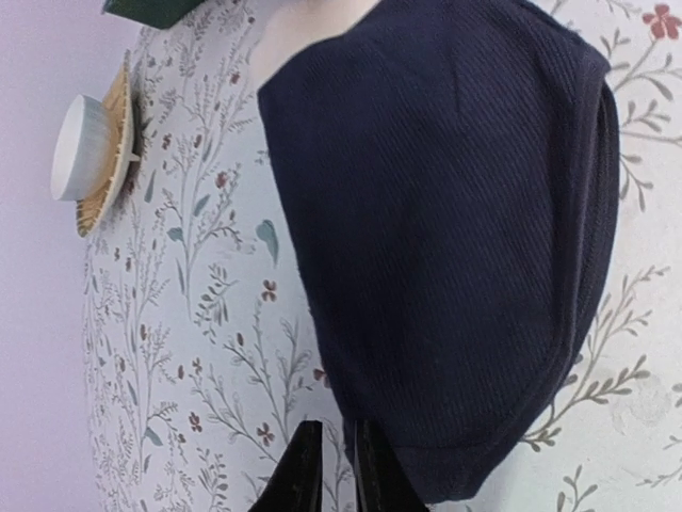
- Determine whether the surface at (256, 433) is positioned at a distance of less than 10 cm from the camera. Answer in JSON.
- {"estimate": false}
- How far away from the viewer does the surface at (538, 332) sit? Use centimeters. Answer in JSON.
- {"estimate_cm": 10.6}
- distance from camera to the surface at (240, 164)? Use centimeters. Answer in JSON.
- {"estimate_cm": 21.8}
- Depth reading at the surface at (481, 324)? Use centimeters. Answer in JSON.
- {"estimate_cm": 11.6}
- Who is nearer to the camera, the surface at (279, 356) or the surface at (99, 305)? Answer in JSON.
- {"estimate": "surface at (279, 356)"}
